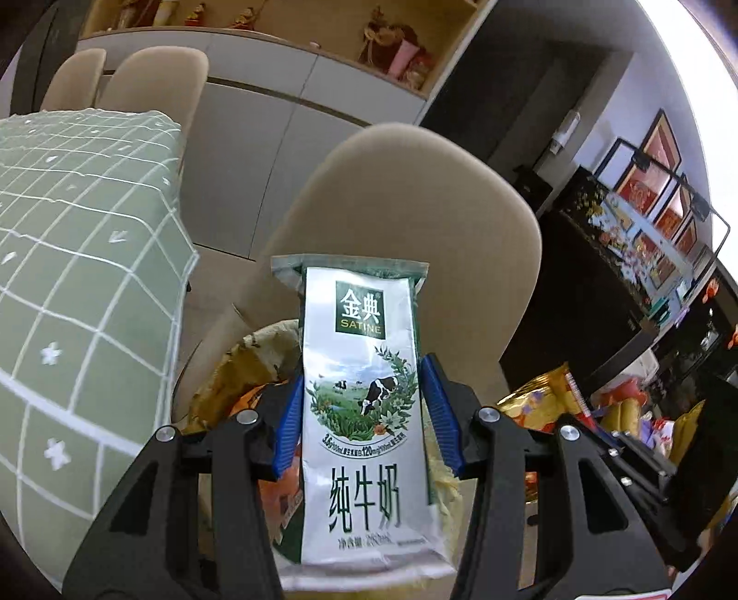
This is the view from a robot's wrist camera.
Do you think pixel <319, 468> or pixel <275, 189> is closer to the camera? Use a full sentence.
Out of pixel <319, 468> and pixel <275, 189>, closest to the camera is pixel <319, 468>.
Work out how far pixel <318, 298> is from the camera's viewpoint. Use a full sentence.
The camera is separated from pixel <318, 298> by 12.6 cm.
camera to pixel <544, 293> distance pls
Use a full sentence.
From the lens, pixel <544, 293> is about 145.9 cm away.
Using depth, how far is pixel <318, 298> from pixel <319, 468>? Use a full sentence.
Pixel <318, 298> and pixel <319, 468> sit about 7.2 cm from each other.
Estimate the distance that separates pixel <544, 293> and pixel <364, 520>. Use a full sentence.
Pixel <544, 293> and pixel <364, 520> are 175.2 cm apart.
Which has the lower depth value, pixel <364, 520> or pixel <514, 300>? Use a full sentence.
Pixel <364, 520> and pixel <514, 300> differ in depth, and the closer of them is pixel <364, 520>.
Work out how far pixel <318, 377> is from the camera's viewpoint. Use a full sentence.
Seen from the camera, pixel <318, 377> lies at a depth of 10.5 cm.
